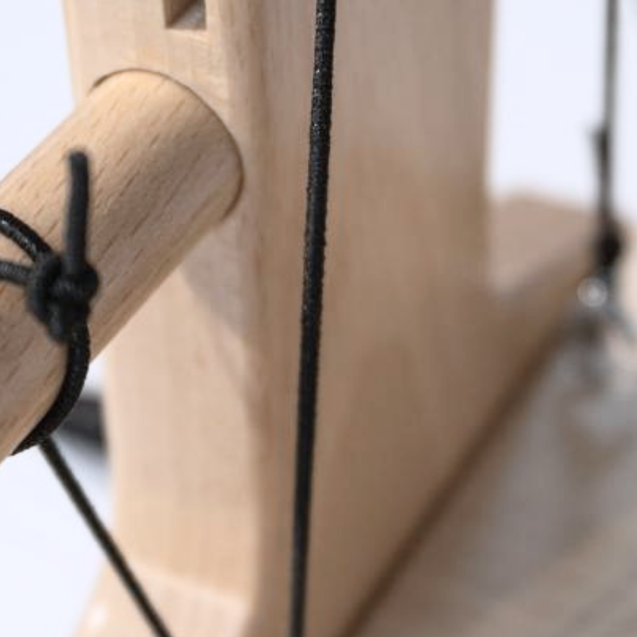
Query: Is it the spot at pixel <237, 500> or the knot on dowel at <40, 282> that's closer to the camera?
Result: knot on dowel at <40, 282>
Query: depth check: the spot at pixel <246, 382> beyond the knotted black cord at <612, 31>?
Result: no
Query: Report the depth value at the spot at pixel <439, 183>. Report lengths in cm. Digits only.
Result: 36.8
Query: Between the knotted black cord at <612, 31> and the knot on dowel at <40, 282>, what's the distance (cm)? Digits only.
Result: 14.2
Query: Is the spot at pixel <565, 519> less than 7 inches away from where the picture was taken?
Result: no
